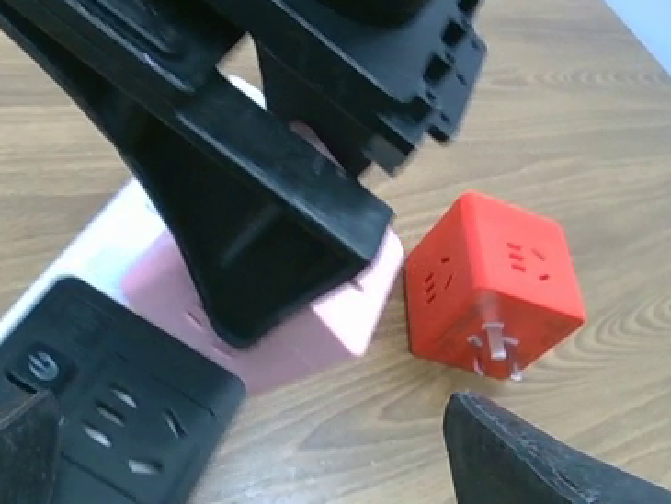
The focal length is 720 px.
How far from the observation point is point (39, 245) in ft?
0.95

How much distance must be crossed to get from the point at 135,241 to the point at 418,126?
0.486 ft

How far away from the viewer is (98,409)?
0.17 meters

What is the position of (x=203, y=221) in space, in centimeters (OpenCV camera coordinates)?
(-3.4, -0.8, 18.4)

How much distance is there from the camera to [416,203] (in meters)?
0.43

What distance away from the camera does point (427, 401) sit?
337 millimetres

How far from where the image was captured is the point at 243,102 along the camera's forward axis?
15.8 centimetres

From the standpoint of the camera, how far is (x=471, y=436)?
134 mm

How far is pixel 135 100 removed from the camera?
160 millimetres

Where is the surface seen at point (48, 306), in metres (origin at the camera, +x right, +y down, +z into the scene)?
(-0.071, 0.013, 0.174)

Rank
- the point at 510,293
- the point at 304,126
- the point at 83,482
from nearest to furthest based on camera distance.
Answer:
the point at 83,482 < the point at 304,126 < the point at 510,293

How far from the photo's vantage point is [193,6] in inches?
6.16

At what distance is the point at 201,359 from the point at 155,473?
0.114 feet

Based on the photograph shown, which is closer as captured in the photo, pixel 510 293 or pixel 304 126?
pixel 304 126

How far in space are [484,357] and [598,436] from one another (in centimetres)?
8.7

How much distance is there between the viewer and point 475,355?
350mm

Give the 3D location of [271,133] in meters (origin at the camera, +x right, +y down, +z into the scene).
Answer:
(-0.014, -0.025, 0.159)

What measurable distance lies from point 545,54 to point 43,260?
48.8 cm

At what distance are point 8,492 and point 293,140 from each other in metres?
0.09

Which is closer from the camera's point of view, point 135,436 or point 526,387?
point 135,436

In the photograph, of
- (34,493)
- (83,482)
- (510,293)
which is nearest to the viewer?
(34,493)

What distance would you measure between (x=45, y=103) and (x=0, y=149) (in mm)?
40

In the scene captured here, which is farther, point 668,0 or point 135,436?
point 668,0
